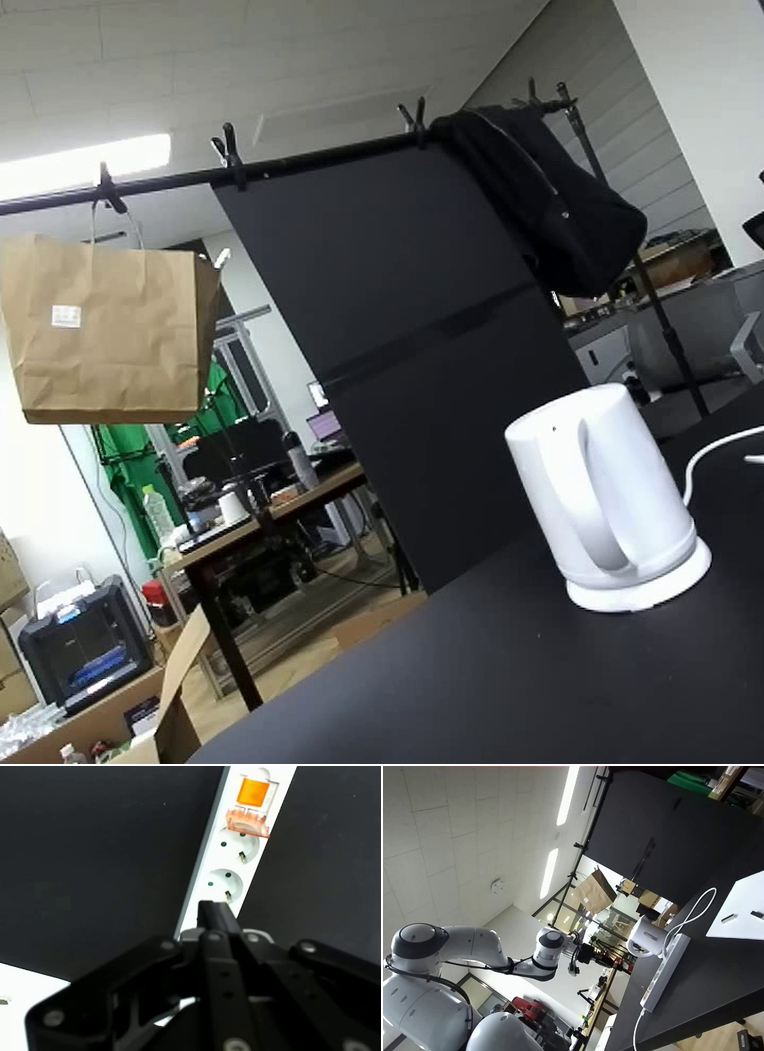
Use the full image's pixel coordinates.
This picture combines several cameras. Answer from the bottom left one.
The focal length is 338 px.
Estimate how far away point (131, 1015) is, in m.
0.105
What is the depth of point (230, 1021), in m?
0.076
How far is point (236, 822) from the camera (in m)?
0.273
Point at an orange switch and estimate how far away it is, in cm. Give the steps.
Position in the image: (254, 792)
Opposite edges: (239, 790), (265, 795)
Apparent size = sqrt((265 - 239)^2 + (795 - 790)^2) = 26 px
Physical size: about 2.2 cm
Distance from the camera = focal length * physical size / apparent size = 338 * 2.2 / 26 = 28.6 cm
